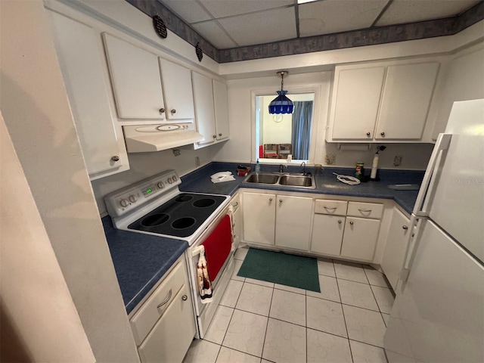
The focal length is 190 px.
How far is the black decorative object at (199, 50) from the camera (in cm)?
172.0
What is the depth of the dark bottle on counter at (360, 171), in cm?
213.1
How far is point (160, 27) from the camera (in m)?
1.26
